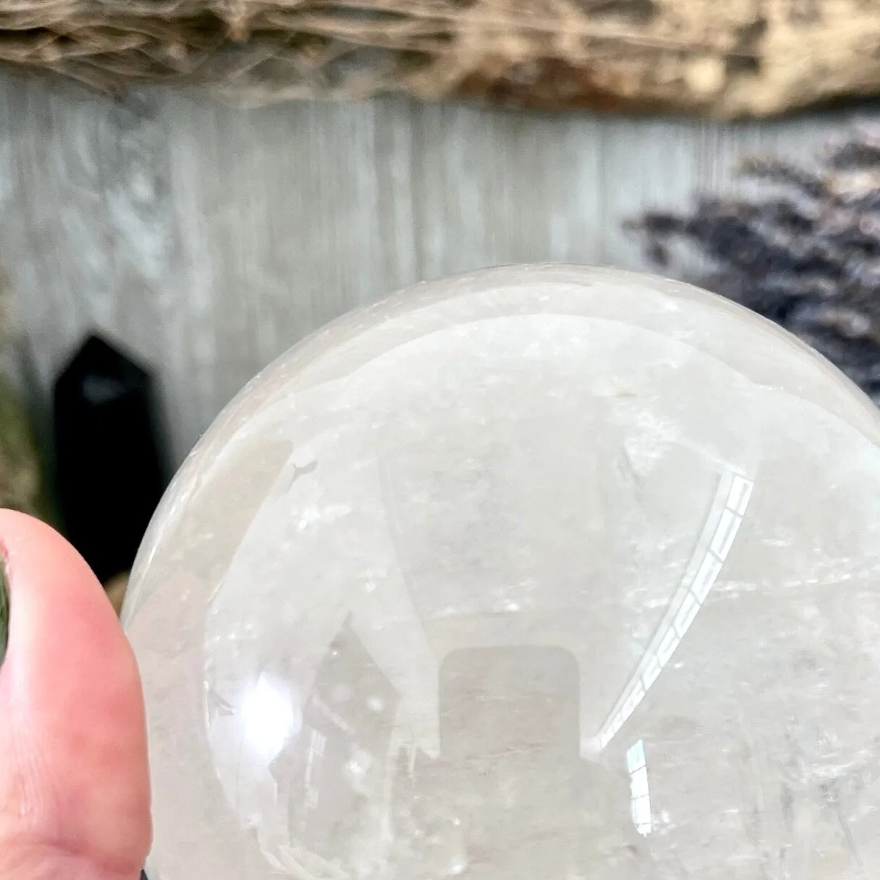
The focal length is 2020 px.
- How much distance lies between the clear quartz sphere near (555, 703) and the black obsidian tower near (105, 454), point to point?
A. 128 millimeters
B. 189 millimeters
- B. 189 millimeters
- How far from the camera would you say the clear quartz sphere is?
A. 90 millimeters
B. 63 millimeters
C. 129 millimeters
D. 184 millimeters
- D. 184 millimeters
